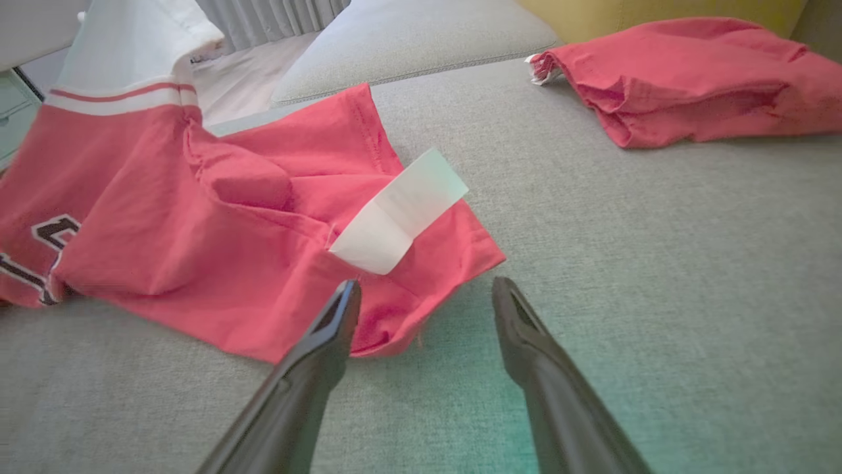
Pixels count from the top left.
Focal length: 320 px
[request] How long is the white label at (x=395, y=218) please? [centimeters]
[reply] About 5.8 cm.
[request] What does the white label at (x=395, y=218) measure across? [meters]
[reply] I'd estimate 0.024 m.
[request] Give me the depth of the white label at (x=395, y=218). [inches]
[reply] I'd estimate 5.3 in.
